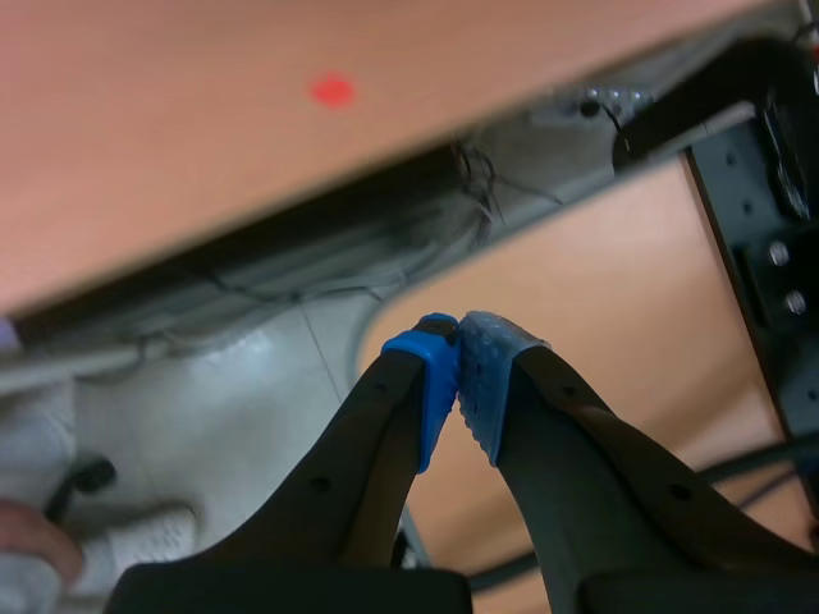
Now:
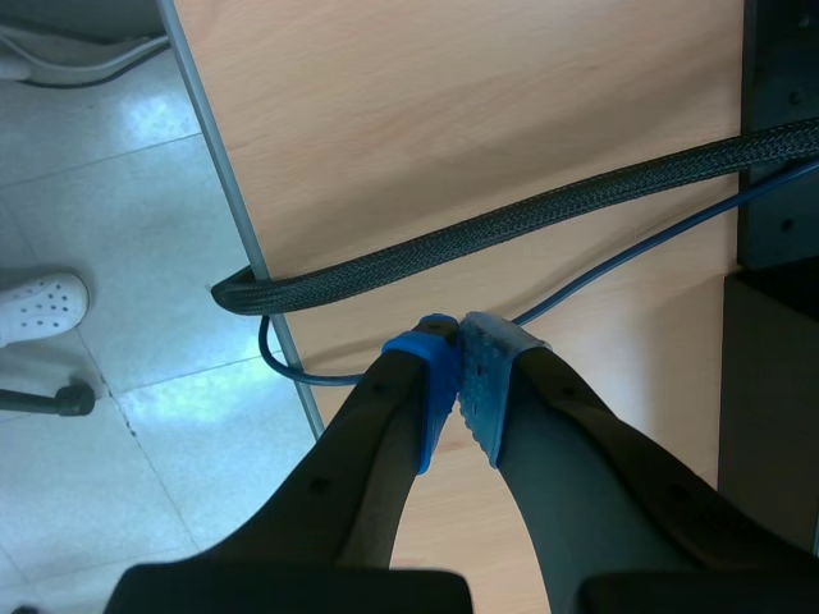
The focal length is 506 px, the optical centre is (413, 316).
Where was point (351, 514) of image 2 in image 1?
on the gripper
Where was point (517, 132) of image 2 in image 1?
hidden
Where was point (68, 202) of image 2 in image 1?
[189, 440]
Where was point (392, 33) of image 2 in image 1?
hidden
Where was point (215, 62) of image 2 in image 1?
hidden
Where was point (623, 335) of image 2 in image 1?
hidden
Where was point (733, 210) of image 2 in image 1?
[794, 477]
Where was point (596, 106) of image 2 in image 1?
[662, 416]
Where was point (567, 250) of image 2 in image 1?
hidden
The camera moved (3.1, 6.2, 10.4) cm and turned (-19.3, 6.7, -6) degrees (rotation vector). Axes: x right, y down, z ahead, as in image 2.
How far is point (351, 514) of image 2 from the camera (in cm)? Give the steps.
Match in image 1: it moves with the camera, so can't triangulate
Estimated depth ≈ 6.3 cm
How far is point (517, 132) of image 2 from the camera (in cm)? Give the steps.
Match in image 1: hidden, so can't triangulate
Estimated depth ≈ 23.0 cm
